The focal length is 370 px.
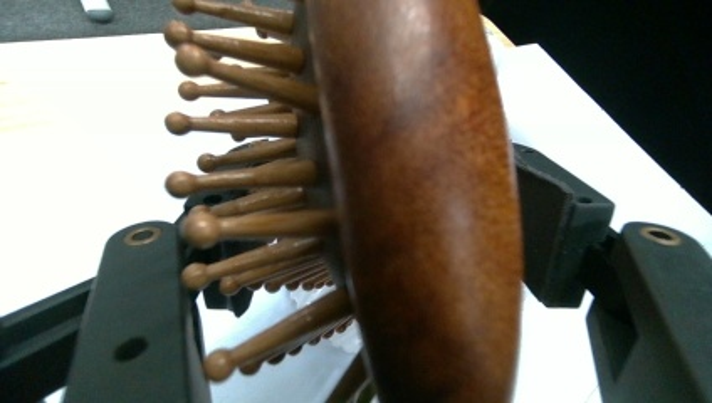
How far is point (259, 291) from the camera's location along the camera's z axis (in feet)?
0.655

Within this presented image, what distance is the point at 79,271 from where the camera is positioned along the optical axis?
0.581 ft

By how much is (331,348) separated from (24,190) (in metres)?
0.181

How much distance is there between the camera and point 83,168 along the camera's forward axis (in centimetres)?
20.4

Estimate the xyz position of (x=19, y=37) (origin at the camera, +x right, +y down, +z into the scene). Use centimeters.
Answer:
(-90.1, -43.9, 97.1)

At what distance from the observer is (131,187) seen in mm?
208

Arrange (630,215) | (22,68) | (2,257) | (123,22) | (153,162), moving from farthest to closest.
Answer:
1. (123,22)
2. (630,215)
3. (22,68)
4. (153,162)
5. (2,257)

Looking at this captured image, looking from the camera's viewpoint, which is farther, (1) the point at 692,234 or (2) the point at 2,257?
(1) the point at 692,234

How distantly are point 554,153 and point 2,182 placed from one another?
42.4cm

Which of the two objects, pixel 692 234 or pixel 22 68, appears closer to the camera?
pixel 22 68

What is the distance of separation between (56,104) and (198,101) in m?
0.088

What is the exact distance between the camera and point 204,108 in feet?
0.842

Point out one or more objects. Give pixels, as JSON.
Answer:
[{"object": "brush", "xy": [420, 209]}]

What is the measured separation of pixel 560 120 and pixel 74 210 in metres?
0.443

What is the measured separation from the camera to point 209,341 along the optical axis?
0.588 ft

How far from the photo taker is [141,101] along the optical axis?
0.260m

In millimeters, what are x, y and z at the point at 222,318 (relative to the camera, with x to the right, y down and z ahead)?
(-69, 60, 188)

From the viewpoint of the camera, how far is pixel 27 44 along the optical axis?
0.254 meters
